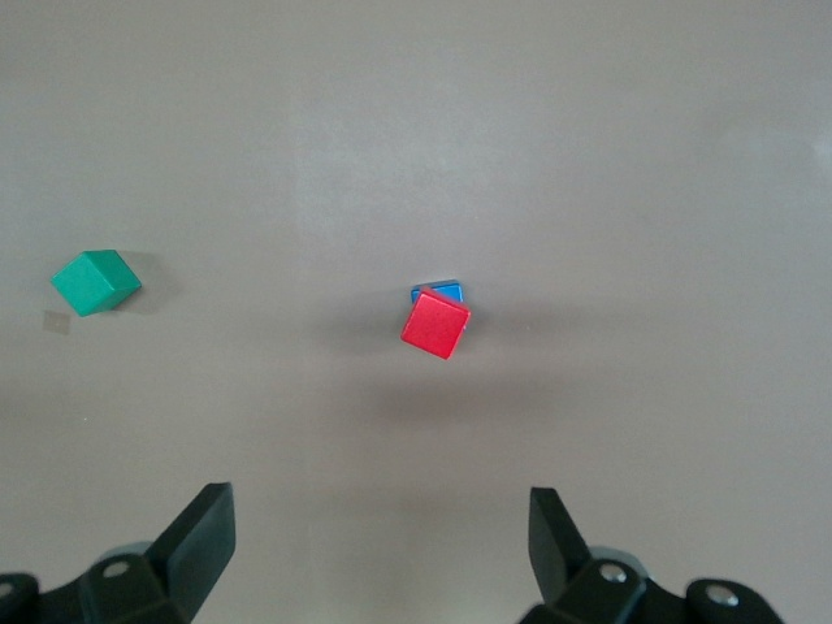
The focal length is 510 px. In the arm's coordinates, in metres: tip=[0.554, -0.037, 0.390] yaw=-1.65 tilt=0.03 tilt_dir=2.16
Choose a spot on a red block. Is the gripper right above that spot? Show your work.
Red block: at (434, 324)
Where the gripper would land: (412, 336)
Gap right in the picture ≈ 0.020 m
Gap up in the picture ≈ 0.011 m
Picture right, in the arm's axes = (cos(yaw), sin(yaw)) = (cos(-1.65), sin(-1.65)) = (-0.079, -0.997)
Picture up, in the arm's axes = (-sin(yaw), cos(yaw)) = (0.997, -0.079)
Move = gap right × picture right + gap up × picture up = 0.020 × (-0.079, -0.997) + 0.011 × (0.997, -0.079) = (0.009, -0.021) m
New position = tip + move = (0.554, -0.037) + (0.009, -0.021) = (0.563, -0.058) m
Distance to move = √(0.009² + (-0.021)²) = 0.023 m
Lined up (within 0.02 m)? 0.023 ≥ 0.02, so no
